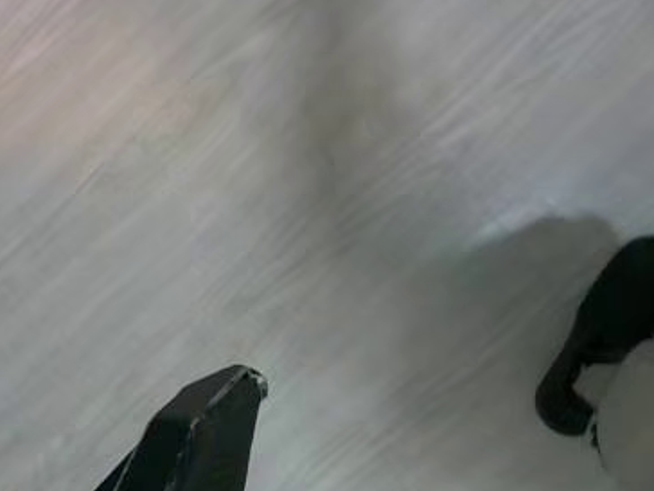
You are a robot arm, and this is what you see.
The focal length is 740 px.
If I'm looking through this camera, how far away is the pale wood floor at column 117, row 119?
Maybe 67.4 cm.

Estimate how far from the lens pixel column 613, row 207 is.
That's 59.8 cm.

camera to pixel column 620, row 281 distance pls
The depth is 58.4 cm.

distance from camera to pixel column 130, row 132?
Estimated at 67.3 cm.

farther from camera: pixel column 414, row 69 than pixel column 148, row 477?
yes

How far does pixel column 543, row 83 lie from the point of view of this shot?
60.5 cm or so.

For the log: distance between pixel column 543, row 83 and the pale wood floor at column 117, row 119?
Looks like 37.0 cm.

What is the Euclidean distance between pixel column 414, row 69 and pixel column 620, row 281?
Somewhere around 25.0 cm.

